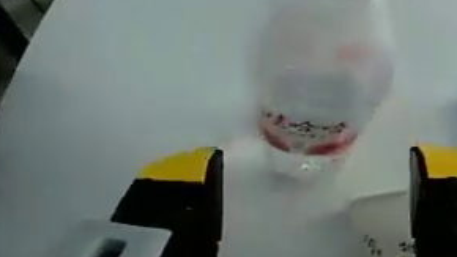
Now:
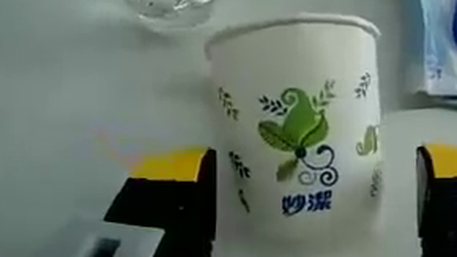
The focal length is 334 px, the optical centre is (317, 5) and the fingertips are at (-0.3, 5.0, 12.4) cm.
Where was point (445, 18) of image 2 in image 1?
out of view
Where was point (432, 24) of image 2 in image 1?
out of view
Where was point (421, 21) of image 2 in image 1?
out of view
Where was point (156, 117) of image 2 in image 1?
[290, 247]
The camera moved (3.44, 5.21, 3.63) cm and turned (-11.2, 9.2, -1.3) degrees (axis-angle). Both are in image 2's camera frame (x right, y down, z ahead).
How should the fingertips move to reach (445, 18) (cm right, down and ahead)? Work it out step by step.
Same point in image 1: out of view, so can't triangulate
Estimated depth ≈ 20.8 cm
Right of the camera ≈ 8.4 cm
Down from the camera ≈ 0.8 cm
Offset = (right, down, depth) - fingertips = (8.4, 0.8, 20.8) - (-0.3, 5.0, 12.4) = (8.7, -4.2, 8.4) cm
Between the fingers? no
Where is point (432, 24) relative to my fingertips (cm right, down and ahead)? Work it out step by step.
Same point in image 1: out of view, so can't triangulate
Estimated depth ≈ 20.0 cm
Right of the camera ≈ 7.2 cm
Down from the camera ≈ 1.2 cm
Offset = (right, down, depth) - fingertips = (7.2, 1.2, 20.0) - (-0.3, 5.0, 12.4) = (7.5, -3.8, 7.6) cm
Between the fingers? no
